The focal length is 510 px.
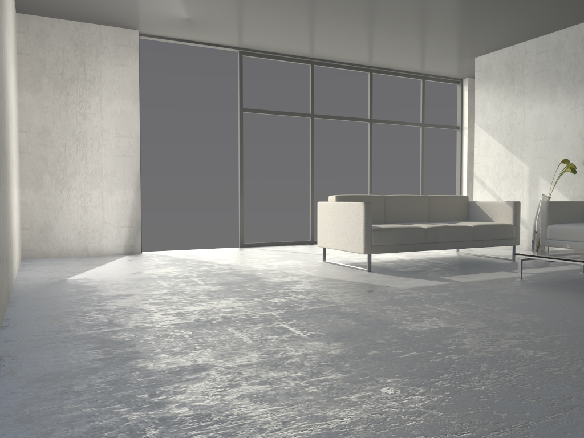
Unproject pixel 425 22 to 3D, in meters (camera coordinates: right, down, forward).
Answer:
(1.43, -2.10, 5.40)

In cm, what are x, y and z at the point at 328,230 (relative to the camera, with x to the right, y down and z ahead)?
(34, 10, 473)

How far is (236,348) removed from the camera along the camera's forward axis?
6.81 ft

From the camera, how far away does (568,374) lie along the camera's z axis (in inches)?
69.6

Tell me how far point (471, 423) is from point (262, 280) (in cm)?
256

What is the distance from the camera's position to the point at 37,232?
17.2ft

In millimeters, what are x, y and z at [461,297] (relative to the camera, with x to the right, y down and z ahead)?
(1059, 490, 3158)

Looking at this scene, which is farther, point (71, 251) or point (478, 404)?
point (71, 251)

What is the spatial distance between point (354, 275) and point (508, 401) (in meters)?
2.56

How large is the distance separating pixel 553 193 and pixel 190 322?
4.82m

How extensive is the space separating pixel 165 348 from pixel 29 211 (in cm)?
387

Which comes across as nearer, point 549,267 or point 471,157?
point 549,267

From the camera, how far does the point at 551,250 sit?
580 centimetres

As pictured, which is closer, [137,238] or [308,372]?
[308,372]

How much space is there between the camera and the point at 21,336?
7.42ft

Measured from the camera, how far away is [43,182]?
5262 mm

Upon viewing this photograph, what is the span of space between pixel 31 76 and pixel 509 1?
15.8 ft

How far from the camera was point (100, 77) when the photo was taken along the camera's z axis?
18.0 ft

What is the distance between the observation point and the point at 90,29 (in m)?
5.41

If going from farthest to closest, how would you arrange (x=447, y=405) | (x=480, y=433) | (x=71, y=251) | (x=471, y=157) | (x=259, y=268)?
(x=471, y=157)
(x=71, y=251)
(x=259, y=268)
(x=447, y=405)
(x=480, y=433)

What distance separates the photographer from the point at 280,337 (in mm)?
2239

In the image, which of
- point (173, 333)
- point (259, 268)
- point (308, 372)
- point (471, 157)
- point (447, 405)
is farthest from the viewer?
point (471, 157)

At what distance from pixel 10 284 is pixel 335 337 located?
225 centimetres
